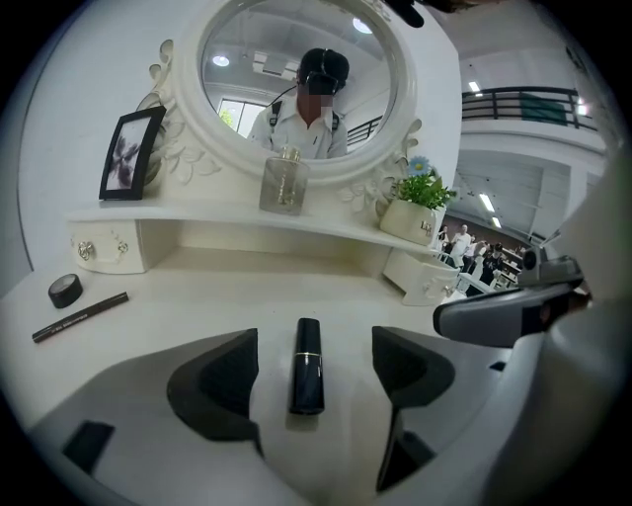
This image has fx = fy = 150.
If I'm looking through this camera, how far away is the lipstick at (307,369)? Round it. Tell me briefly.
The lipstick at (307,369) lies at roughly 4 inches from the camera.

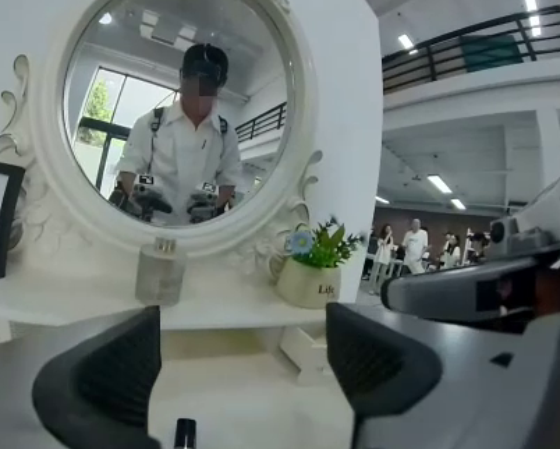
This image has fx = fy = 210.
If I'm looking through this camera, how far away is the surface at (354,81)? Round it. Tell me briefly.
The surface at (354,81) lies at roughly 24 inches from the camera.

